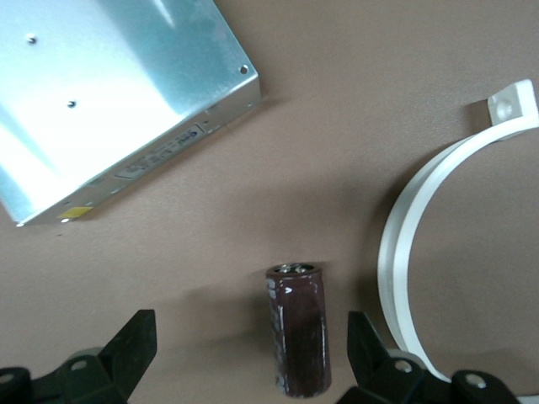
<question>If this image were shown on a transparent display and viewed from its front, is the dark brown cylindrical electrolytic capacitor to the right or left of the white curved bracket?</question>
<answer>left</answer>
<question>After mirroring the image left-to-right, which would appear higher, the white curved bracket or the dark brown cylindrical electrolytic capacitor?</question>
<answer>the white curved bracket</answer>
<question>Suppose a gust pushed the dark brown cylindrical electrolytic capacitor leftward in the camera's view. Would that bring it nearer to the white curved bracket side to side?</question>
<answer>no</answer>
